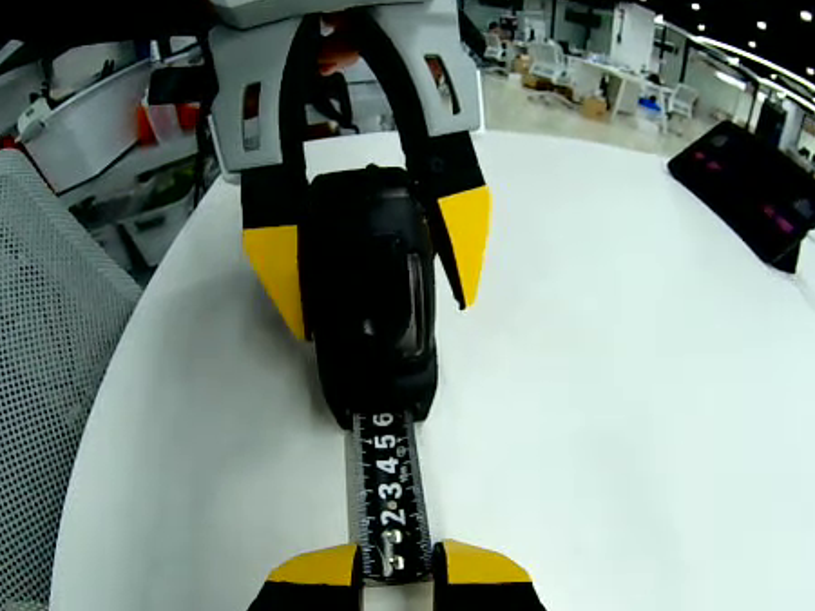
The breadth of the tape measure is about 0.025 m.
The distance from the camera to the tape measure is 0.124 m.
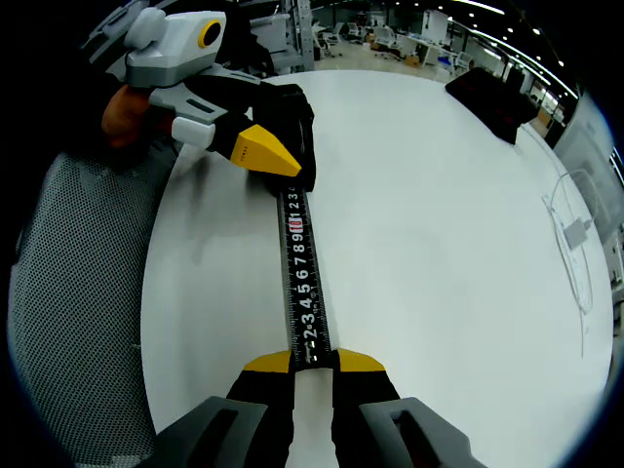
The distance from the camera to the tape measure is 0.104 m.
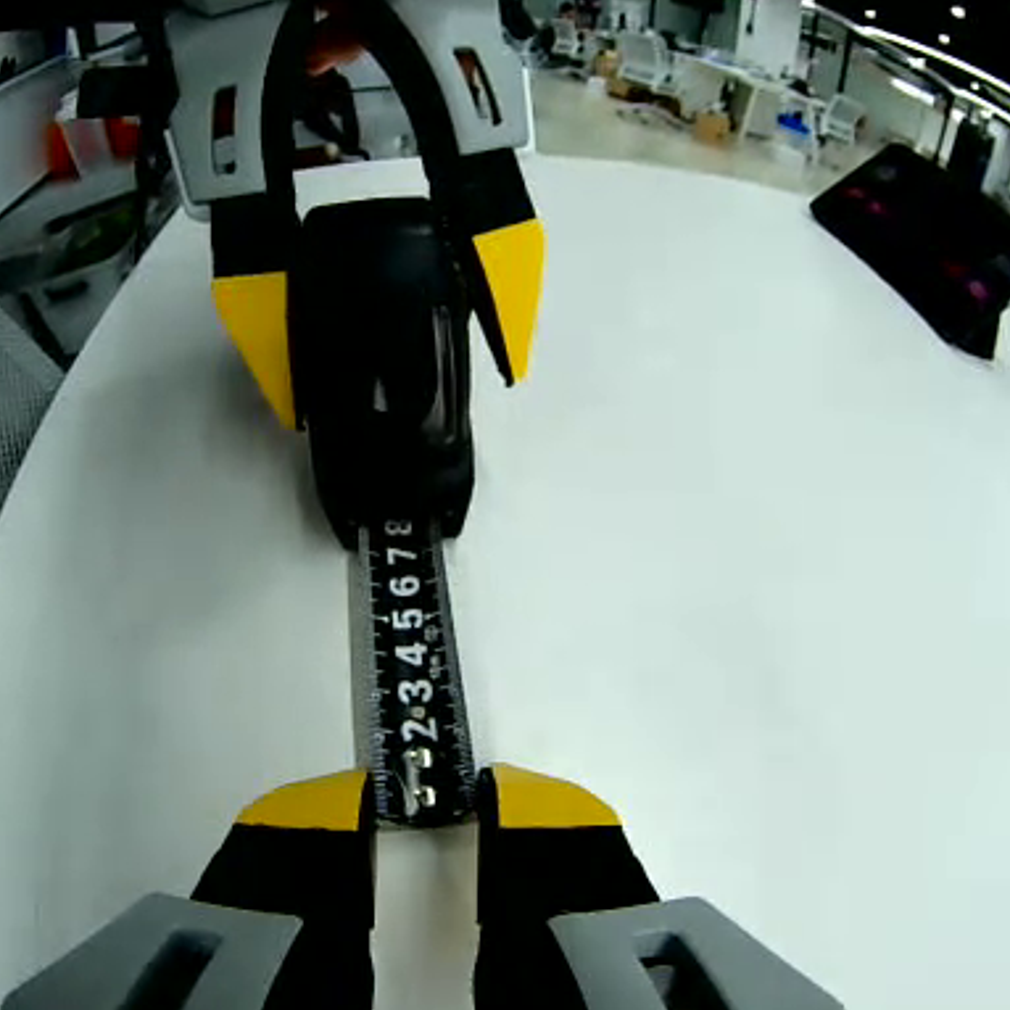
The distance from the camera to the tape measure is 0.120 m.
